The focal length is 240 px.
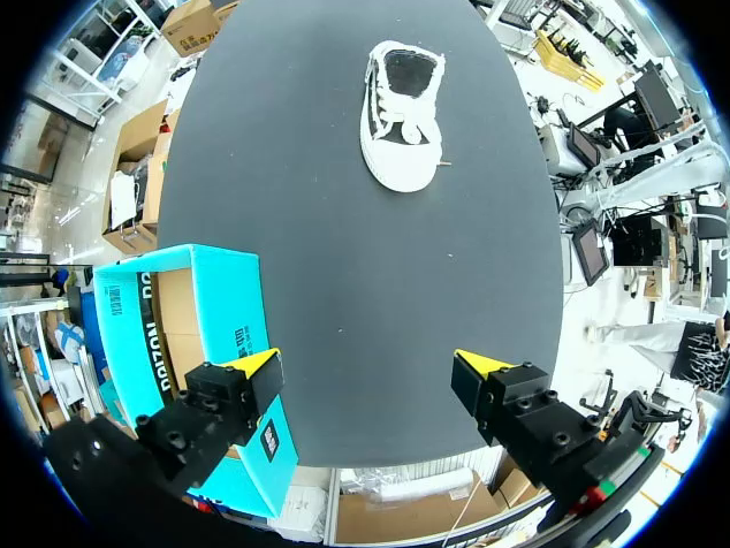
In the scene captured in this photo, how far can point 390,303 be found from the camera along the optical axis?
316 mm

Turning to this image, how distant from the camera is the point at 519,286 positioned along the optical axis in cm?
31.9

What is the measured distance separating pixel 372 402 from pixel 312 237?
0.25 meters

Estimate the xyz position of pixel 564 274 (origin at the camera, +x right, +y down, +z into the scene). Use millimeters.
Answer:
(888, 10, 815)

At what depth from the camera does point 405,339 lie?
31.8 centimetres

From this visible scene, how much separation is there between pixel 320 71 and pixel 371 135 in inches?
7.53

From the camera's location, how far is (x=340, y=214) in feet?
1.02

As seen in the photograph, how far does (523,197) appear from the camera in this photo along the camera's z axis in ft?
1.03

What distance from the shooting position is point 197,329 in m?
0.31

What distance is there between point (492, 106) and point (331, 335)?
1.515ft

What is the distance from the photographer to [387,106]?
0.23m

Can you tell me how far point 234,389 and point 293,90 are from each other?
0.42 meters

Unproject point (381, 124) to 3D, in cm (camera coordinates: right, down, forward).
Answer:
(1.9, -17.6, 24.8)

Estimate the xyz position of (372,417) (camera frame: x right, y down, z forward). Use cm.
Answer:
(1.1, 21.7, 32.2)

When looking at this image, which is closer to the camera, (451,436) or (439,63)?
(439,63)

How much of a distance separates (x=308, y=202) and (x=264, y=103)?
0.673 feet

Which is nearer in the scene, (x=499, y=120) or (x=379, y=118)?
(x=379, y=118)

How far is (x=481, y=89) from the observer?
0.31m

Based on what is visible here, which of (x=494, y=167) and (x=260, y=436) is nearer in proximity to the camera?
(x=260, y=436)

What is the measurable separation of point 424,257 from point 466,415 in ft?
0.88

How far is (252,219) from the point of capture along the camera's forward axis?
1.014ft
